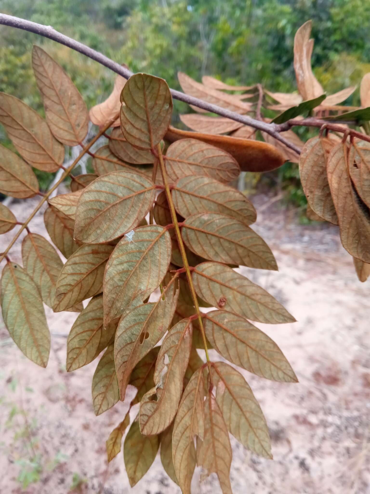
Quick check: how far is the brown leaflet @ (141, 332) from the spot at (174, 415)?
My estimate is 48 millimeters.
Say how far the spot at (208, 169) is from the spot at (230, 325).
It comes to 105 millimeters.
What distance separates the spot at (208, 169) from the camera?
Close to 275 millimeters.
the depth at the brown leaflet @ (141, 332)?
The brown leaflet @ (141, 332) sits about 202 millimeters away.
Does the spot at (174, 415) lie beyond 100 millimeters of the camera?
yes
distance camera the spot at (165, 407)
Its depth is about 206 millimeters.
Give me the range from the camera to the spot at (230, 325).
The spot at (230, 325) sits about 240 millimeters away.
